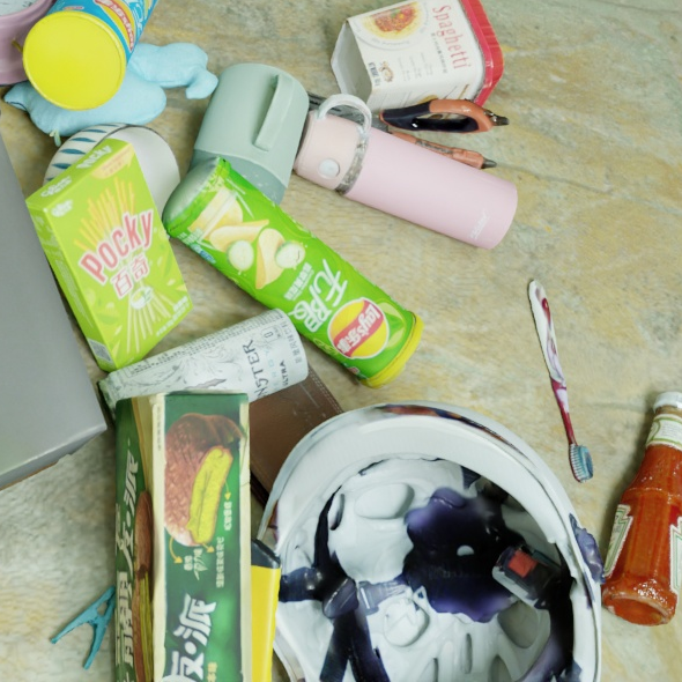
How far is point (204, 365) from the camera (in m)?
0.744
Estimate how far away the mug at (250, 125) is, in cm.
86.2
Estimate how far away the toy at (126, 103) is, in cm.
85.8
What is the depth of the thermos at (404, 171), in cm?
92.5
